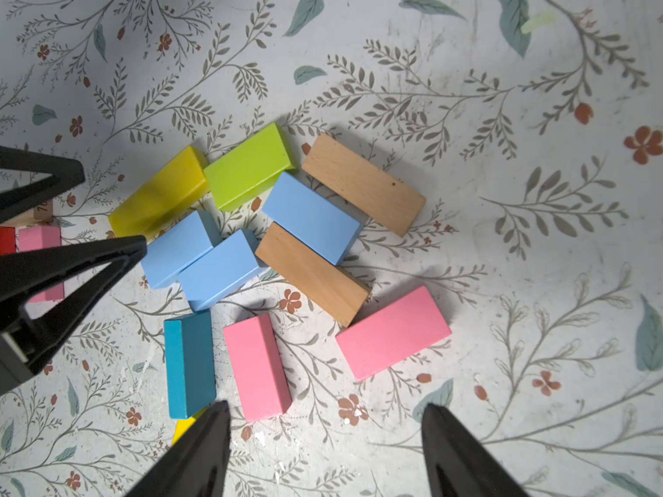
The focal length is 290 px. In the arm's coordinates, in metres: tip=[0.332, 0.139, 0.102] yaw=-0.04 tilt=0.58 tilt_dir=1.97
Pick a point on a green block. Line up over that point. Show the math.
Green block: at (245, 172)
Going straight down, the gripper lands at: (367, 356)
Gap right in the image: about -0.082 m
Gap up in the image: about 0.108 m
Image right, in the arm's axes = (cos(yaw), sin(yaw)) = (cos(-0.04), sin(-0.04)) = (0.999, -0.040)
Image up, in the arm's axes = (-sin(yaw), cos(yaw)) = (0.040, 0.999)
Move = gap right * image right + gap up * image up = -0.082 * (0.999, -0.040) + 0.108 * (0.040, 0.999) = (-0.078, 0.111) m
Target = tip + move = (0.332, 0.139) + (-0.078, 0.111) = (0.254, 0.250) m
Length of the move = sqrt((-0.078)^2 + 0.111^2) = 0.136 m
Already lined up (within 0.02 m)? 0.136 >= 0.02, so no
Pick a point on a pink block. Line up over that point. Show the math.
Pink block: at (407, 326)
Going straight down, the gripper lands at: (367, 356)
Gap right in the image: about 0.022 m
Gap up in the image: about 0.017 m
Image right, in the arm's axes = (cos(yaw), sin(yaw)) = (cos(-0.04), sin(-0.04)) = (0.999, -0.040)
Image up, in the arm's axes = (-sin(yaw), cos(yaw)) = (0.040, 0.999)
Move = gap right * image right + gap up * image up = 0.022 * (0.999, -0.040) + 0.017 * (0.040, 0.999) = (0.023, 0.016) m
Target = tip + move = (0.332, 0.139) + (0.023, 0.016) = (0.355, 0.155) m
Length of the move = sqrt(0.023^2 + 0.016^2) = 0.028 m
Already lined up (within 0.02 m)? 0.028 >= 0.02, so no
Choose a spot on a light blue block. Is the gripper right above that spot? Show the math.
Light blue block: at (303, 212)
Going straight down, the gripper lands at: (367, 356)
Gap right in the image: about -0.040 m
Gap up in the image: about 0.080 m
Image right, in the arm's axes = (cos(yaw), sin(yaw)) = (cos(-0.04), sin(-0.04)) = (0.999, -0.040)
Image up, in the arm's axes = (-sin(yaw), cos(yaw)) = (0.040, 0.999)
Move = gap right * image right + gap up * image up = -0.040 * (0.999, -0.040) + 0.080 * (0.040, 0.999) = (-0.037, 0.082) m
Target = tip + move = (0.332, 0.139) + (-0.037, 0.082) = (0.295, 0.221) m
Length of the move = sqrt((-0.037)^2 + 0.082^2) = 0.090 m
Lined up (within 0.02 m)? 0.090 >= 0.02, so no
